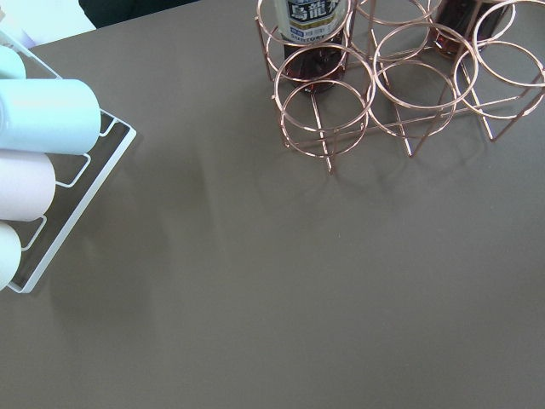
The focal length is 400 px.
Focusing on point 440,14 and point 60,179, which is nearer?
point 440,14

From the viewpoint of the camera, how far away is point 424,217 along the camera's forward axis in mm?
419

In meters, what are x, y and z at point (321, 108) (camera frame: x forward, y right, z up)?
(0.463, 0.057, 0.115)

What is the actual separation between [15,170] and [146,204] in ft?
0.454

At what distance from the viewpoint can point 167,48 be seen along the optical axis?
0.507m

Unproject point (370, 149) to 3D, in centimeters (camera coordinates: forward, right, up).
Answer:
(44.4, 11.0, 6.4)

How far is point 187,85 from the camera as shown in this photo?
491mm

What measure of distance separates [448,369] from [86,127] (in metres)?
0.420

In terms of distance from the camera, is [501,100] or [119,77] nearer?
[501,100]

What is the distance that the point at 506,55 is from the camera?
450 millimetres

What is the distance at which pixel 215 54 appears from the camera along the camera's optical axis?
0.497m

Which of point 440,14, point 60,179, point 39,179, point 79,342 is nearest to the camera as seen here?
point 39,179

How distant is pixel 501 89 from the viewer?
0.442 meters

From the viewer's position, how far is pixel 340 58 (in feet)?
1.359

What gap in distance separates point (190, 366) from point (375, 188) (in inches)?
10.72

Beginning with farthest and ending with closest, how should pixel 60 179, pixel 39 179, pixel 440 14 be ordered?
1. pixel 60 179
2. pixel 440 14
3. pixel 39 179

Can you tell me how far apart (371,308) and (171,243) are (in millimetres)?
228

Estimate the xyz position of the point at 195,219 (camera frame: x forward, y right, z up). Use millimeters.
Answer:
(450, -88, -14)

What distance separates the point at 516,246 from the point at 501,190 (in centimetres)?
6.0

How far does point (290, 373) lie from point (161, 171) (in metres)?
0.267

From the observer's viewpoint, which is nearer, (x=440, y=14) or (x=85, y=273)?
(x=440, y=14)

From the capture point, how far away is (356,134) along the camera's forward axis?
45.1cm

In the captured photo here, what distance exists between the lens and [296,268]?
42.3cm
